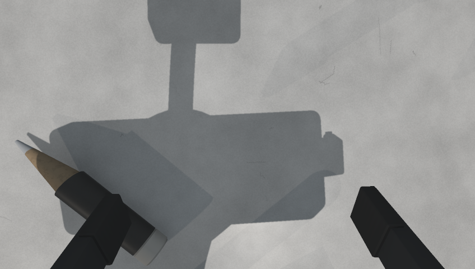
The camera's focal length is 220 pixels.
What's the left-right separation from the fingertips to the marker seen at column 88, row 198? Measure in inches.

left 3 in

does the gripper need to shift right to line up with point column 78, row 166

no

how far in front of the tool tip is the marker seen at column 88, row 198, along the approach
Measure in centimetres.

2 cm

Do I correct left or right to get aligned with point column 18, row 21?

left

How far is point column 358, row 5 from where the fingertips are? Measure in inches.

6 in

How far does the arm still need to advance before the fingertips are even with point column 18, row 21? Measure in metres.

0.08 m

